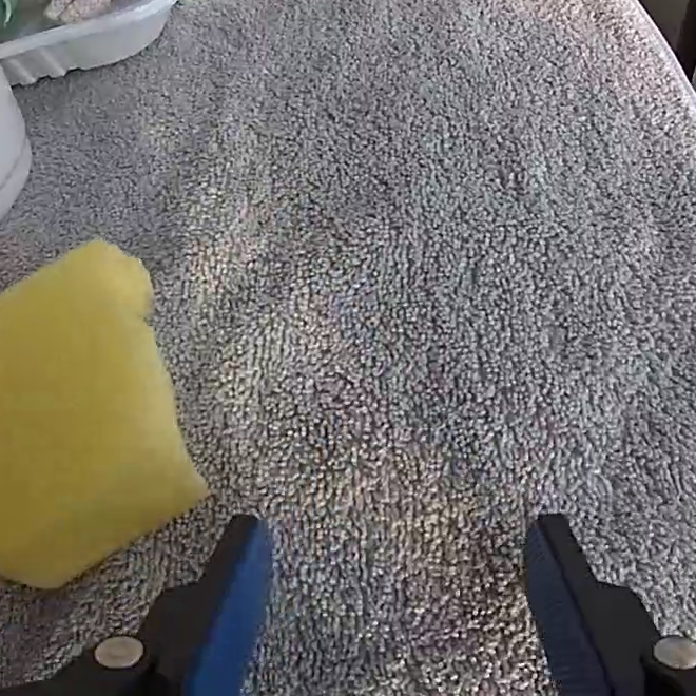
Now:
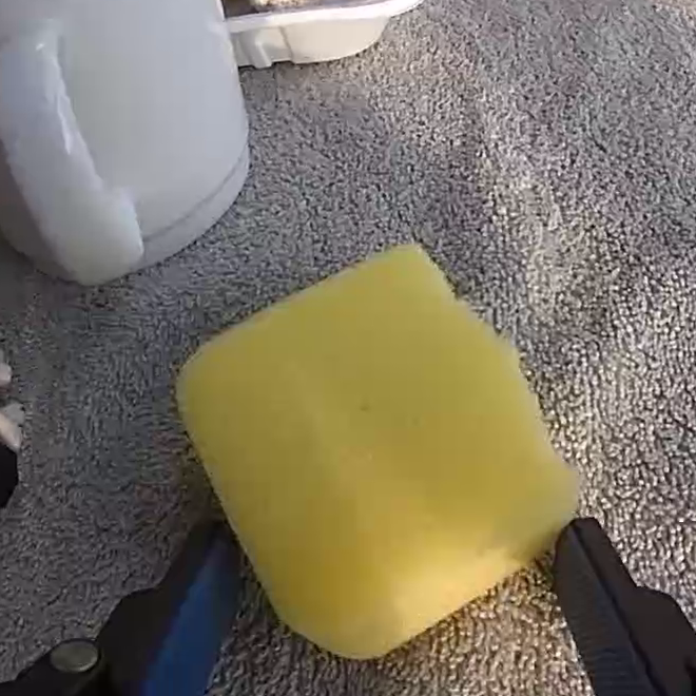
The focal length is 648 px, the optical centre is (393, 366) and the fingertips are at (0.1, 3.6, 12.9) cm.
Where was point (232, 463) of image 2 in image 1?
out of view
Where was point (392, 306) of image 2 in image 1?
[49, 297]
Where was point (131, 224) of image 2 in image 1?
out of view
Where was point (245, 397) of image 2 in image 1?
out of view
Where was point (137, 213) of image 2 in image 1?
out of view
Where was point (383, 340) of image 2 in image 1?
[37, 326]
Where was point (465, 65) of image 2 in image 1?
[228, 52]
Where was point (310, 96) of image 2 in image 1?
[89, 100]
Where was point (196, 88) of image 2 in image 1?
out of view
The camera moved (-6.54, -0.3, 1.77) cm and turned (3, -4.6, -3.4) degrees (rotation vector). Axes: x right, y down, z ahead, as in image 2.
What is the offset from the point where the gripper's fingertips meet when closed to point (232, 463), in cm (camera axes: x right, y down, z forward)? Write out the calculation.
Same point in image 1: out of view, so can't triangulate
Estimated depth ~ 11.0 cm
Right of the camera = (x - centre x) * depth / focal length = (232 - 393) * 11.0 / 648 = -2.7 cm
Down from the camera = (y - centre y) * depth / focal length = (463 - 366) * 11.0 / 648 = 1.6 cm
From the fingertips = (right, down, depth) - fingertips = (-2.7, 1.6, 11.0) - (0.1, 3.6, 12.9) = (-2.8, -2.0, -1.9) cm
Between the fingers? no
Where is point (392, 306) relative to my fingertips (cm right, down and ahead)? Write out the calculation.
Same point in image 1: (49, 297)
Lens distortion: too large to triangulate
Estimated depth ~ 12.3 cm
Right of the camera = (x - centre x) * depth / focal length = (392 - 393) * 12.3 / 648 = 0.0 cm
Down from the camera = (y - centre y) * depth / focal length = (306 - 366) * 12.3 / 648 = -1.1 cm
From the fingertips = (right, down, depth) - fingertips = (0.0, -1.1, 12.3) - (0.1, 3.6, 12.9) = (-0.1, -4.7, -0.6) cm
Between the fingers? no
